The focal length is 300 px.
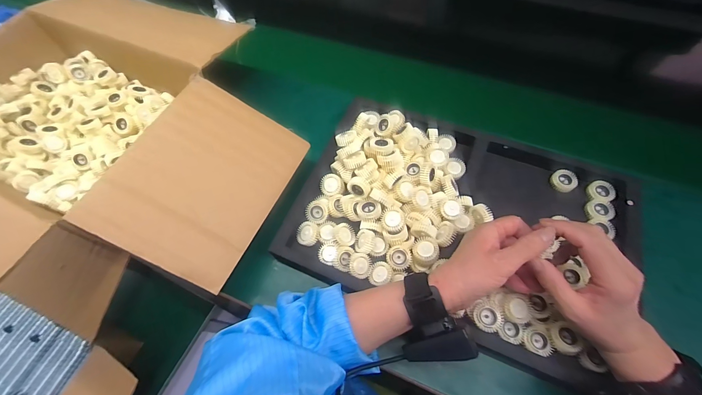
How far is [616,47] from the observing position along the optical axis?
0.734 metres

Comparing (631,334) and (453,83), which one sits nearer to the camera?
(631,334)

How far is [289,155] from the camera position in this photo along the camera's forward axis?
0.396 meters

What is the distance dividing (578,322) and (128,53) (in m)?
0.767

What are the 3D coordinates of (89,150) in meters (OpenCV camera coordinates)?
(-0.389, -0.070, 0.440)

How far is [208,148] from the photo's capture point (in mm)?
369

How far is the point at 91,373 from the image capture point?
16.57 inches

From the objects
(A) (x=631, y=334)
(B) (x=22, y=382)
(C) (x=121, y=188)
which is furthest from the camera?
(B) (x=22, y=382)

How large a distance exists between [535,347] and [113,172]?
50.3 centimetres

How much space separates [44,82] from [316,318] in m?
0.565

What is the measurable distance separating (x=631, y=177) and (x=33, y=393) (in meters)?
0.910

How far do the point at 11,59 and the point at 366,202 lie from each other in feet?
1.910

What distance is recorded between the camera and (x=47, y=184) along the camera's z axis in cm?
38.9

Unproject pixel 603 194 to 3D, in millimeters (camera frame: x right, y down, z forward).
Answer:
(328, -4, 386)

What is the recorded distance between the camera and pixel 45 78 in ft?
1.537

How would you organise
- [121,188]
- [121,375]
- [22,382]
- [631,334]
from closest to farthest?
[631,334] < [121,188] < [121,375] < [22,382]

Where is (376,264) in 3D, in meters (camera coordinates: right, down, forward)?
(0.032, 0.084, 0.372)

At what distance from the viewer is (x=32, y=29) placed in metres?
0.457

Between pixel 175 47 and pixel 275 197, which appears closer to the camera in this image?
pixel 275 197

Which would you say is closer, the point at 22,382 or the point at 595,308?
the point at 595,308

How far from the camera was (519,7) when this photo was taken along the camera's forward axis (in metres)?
1.005

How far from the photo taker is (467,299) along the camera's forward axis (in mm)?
279

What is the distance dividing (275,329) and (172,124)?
0.887 feet
